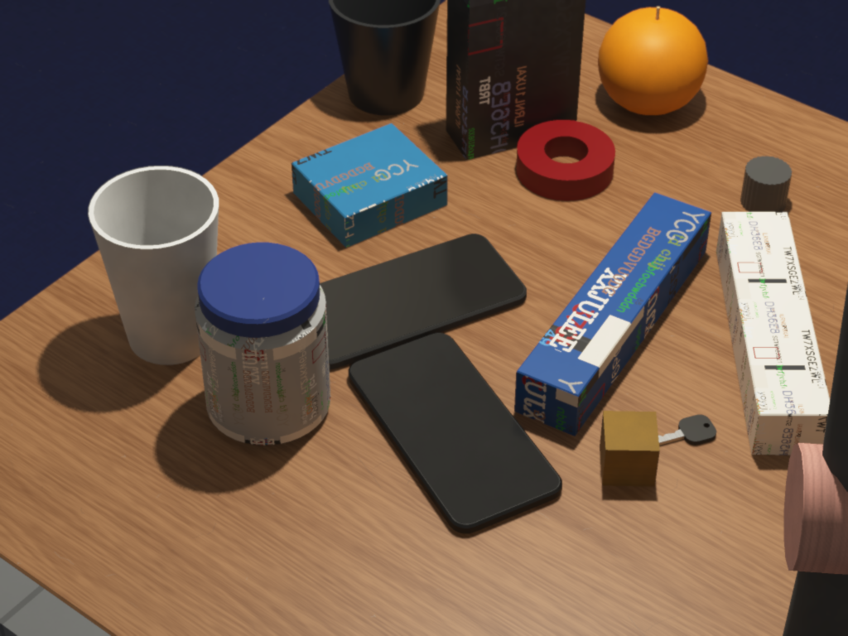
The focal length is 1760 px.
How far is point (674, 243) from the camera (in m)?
1.169
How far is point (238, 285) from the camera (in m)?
1.033
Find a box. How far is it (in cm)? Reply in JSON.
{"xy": [771, 332], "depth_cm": 110.7}
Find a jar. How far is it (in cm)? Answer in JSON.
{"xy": [263, 343], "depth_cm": 102.3}
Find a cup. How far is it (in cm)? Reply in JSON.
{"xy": [156, 271], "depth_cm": 106.9}
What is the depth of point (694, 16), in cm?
291.0
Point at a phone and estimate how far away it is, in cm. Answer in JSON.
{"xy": [455, 433], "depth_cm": 108.2}
